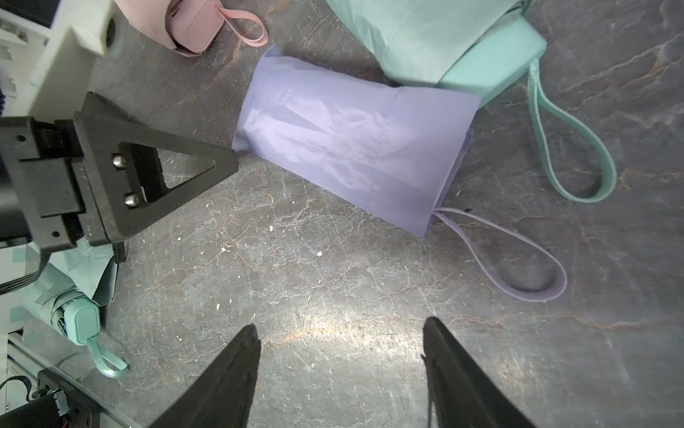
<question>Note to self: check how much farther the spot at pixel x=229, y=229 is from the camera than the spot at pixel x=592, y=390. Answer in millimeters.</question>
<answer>116mm.</answer>
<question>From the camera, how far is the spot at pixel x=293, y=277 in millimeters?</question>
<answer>206mm.</answer>
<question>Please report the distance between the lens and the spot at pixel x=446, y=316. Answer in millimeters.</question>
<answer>155mm.</answer>
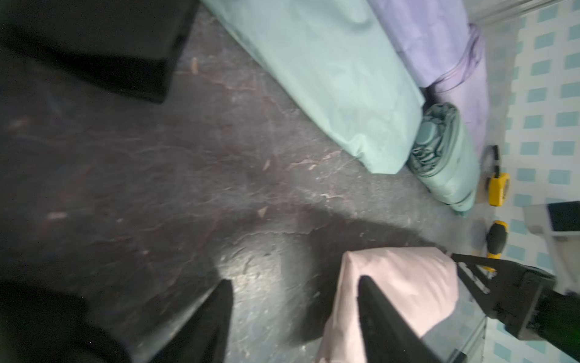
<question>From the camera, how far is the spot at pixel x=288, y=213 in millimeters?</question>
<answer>124mm.</answer>
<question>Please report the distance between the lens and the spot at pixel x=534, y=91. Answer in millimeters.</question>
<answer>481mm.</answer>
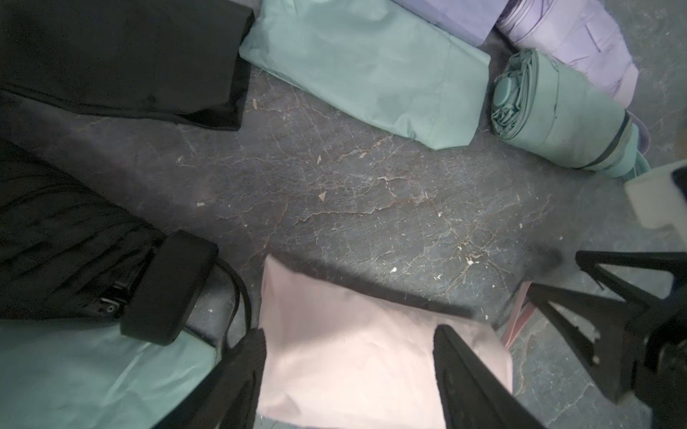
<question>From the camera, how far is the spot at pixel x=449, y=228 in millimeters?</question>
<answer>198mm.</answer>
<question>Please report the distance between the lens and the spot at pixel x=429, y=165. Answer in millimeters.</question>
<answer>195mm.</answer>
